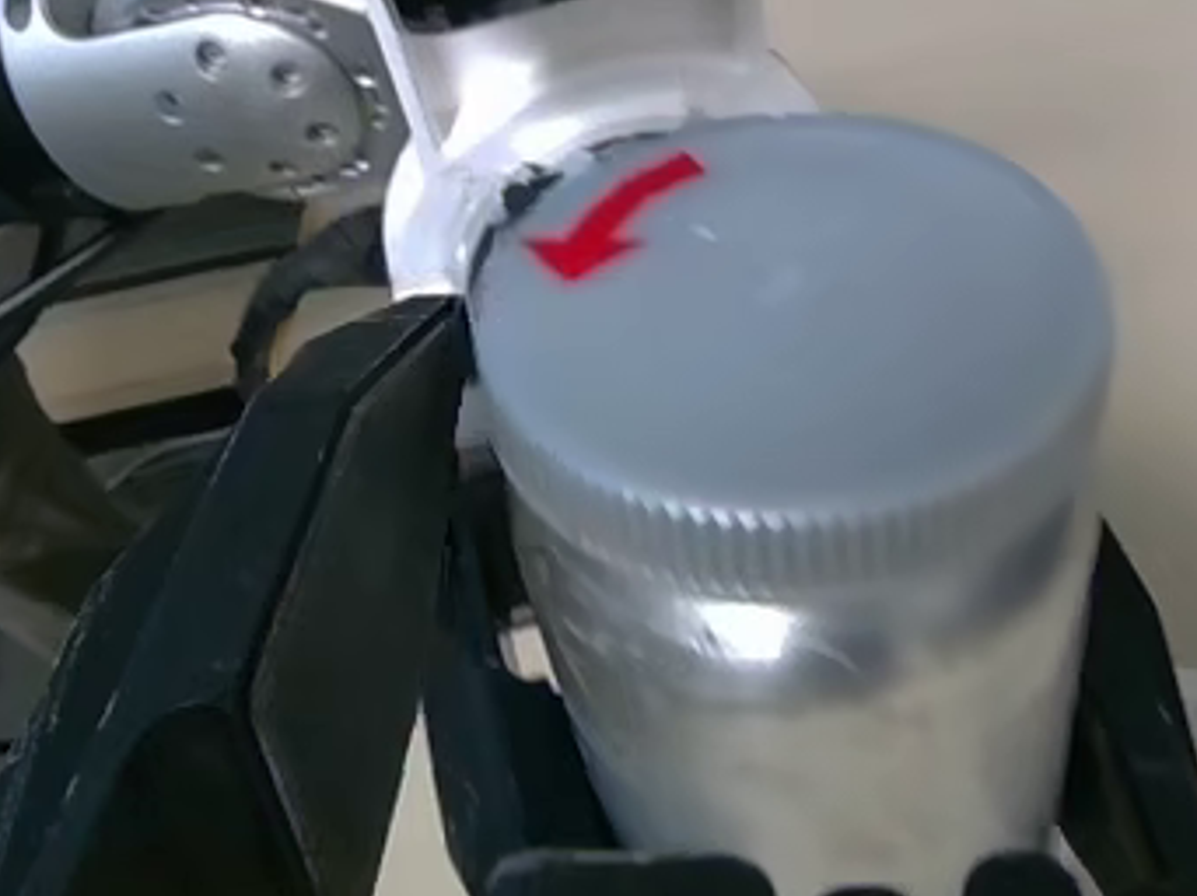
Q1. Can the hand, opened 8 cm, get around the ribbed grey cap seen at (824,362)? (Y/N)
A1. Y

